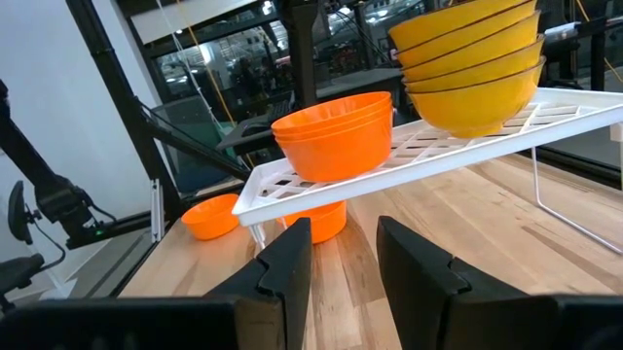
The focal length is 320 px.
If we only count the gripper's forward direction, how far is the white rack at (580,113) from the fingertips? (Unit: millimetres) 187 millimetres
For pointing straight at the white rack at (580,113), is the needed shift up or down in the camera frame? up
Which direction, left or right, aligns the end effector with the white rack at (580,113)? right
